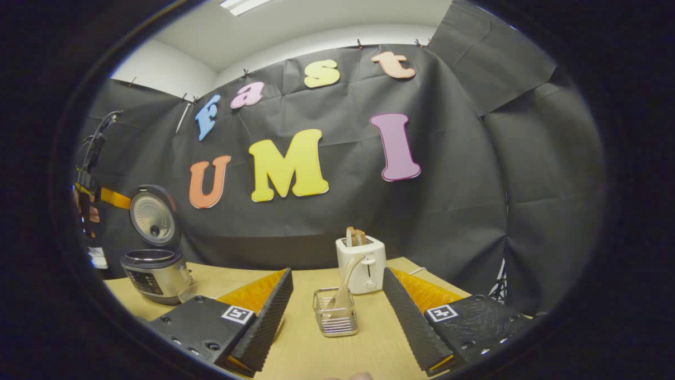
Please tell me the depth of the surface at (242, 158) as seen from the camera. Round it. 79 cm.
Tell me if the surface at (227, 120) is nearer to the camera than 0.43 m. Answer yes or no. No.
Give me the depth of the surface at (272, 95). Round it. 83 cm.
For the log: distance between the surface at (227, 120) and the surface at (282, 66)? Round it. 53 cm.
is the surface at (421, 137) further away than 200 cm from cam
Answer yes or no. No.
